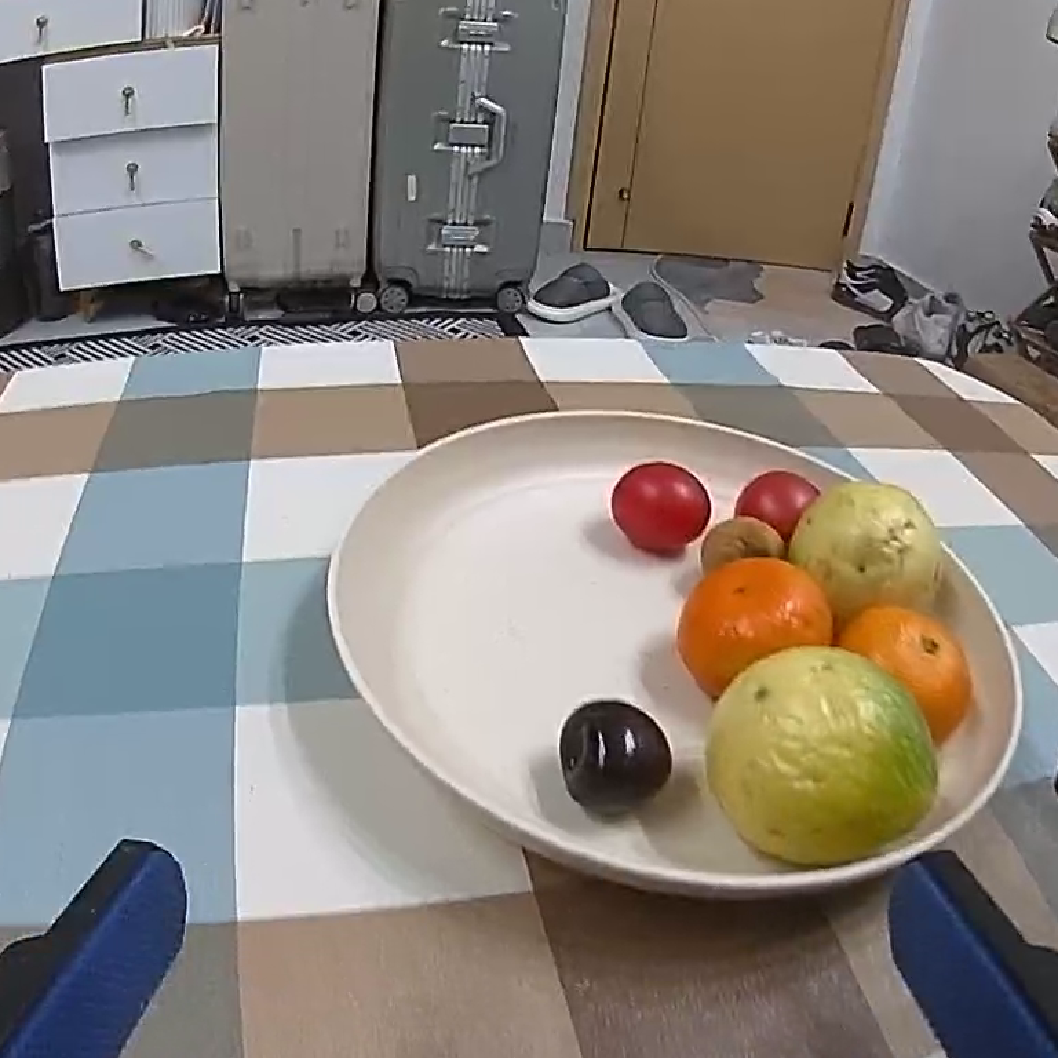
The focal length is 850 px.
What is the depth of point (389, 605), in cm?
23.4
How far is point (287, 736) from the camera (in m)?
0.21
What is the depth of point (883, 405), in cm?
42.0
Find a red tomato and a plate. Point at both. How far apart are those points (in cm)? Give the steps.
Red tomato: pixel (663, 509), depth ~ 26.5 cm
Plate: pixel (493, 602), depth ~ 25.1 cm
Difference across the image ~ 6.0 cm
Depth difference = 26.5 - 25.1 = 1.4 cm
Total distance = sqrt(difference across the image**2 + depth difference**2) = sqrt(6.0**2 + 1.4**2) = 6.2 cm
